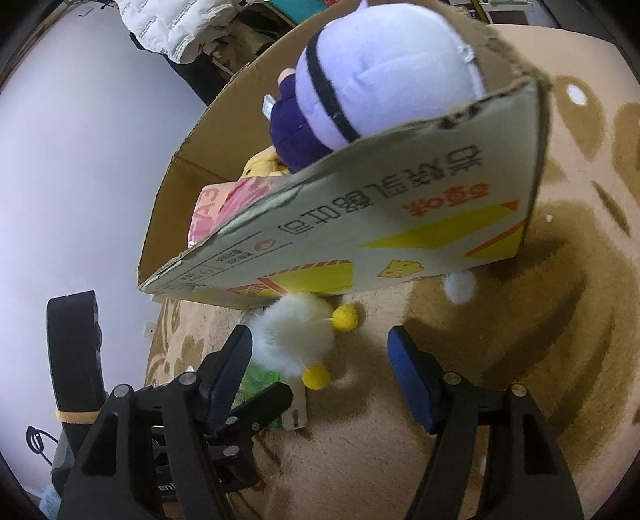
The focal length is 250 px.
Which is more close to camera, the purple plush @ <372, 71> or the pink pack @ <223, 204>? purple plush
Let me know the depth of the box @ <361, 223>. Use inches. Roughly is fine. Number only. 3
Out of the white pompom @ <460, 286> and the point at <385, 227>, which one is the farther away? white pompom @ <460, 286>
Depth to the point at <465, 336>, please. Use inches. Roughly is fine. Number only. 4
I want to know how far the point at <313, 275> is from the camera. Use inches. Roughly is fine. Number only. 5
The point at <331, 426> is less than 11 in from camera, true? Yes
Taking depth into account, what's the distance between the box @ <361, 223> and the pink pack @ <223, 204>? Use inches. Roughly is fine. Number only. 3
